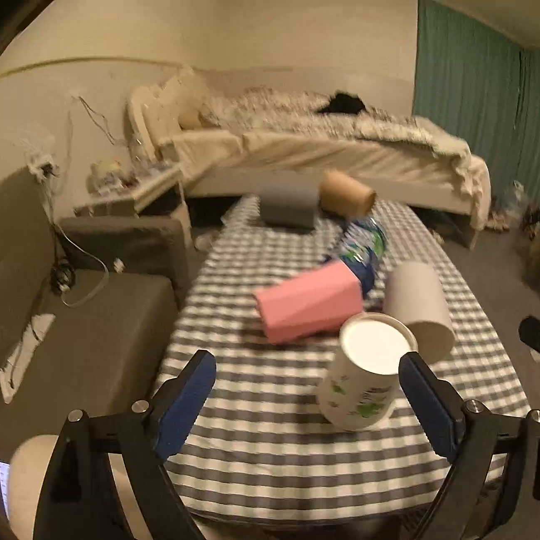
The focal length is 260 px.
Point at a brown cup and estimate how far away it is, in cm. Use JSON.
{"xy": [347, 200], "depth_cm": 42.4}
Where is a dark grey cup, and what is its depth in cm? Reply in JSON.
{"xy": [289, 206], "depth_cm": 39.9}
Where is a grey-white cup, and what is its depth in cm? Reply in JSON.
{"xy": [420, 308], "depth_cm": 20.4}
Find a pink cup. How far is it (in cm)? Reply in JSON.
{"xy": [312, 301], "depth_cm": 23.0}
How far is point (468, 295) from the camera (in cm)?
31.9
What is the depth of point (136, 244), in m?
0.61
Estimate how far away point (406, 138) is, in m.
1.07
